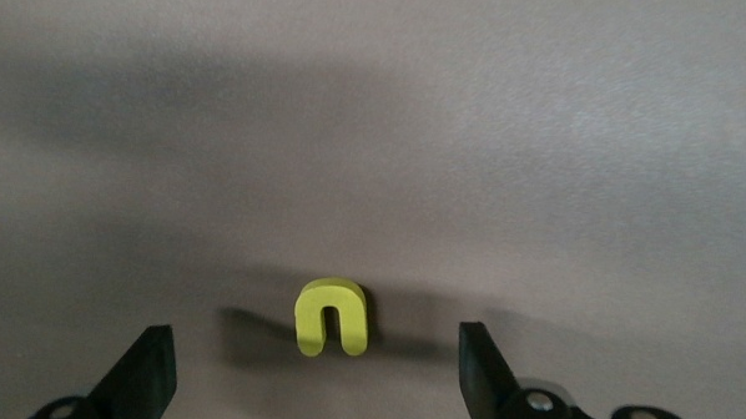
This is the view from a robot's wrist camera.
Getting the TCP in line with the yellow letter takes 0.006 meters right and 0.016 meters up.
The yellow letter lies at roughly 0.154 meters from the camera.
